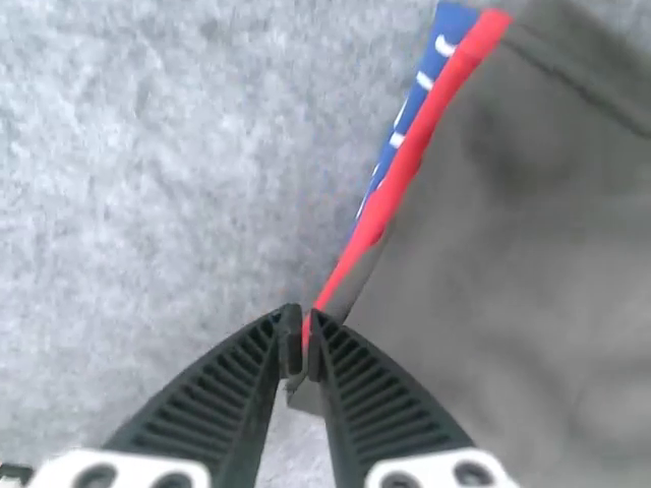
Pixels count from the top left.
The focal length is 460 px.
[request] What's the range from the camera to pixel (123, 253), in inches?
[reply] approximately 9 in
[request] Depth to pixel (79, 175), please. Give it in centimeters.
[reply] approximately 20 cm
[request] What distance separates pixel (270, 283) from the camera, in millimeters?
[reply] approximately 225 mm
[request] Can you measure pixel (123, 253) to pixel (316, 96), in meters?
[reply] approximately 0.12 m
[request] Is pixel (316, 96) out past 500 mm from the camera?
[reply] no
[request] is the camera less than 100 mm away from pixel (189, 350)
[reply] no
